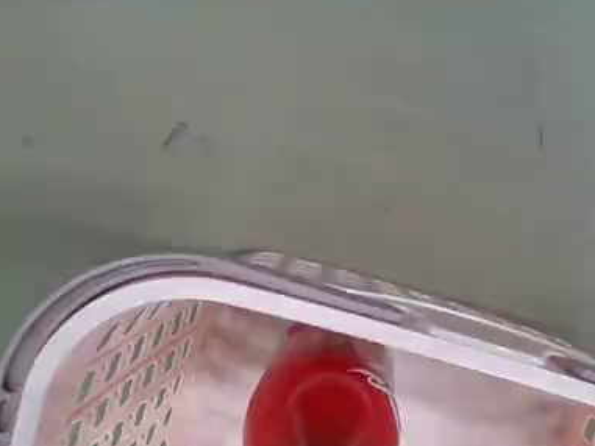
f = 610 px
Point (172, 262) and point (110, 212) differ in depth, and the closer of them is point (172, 262).
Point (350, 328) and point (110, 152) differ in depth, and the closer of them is point (350, 328).
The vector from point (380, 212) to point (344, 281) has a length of 54 millimetres.
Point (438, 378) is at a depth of 349 millimetres.
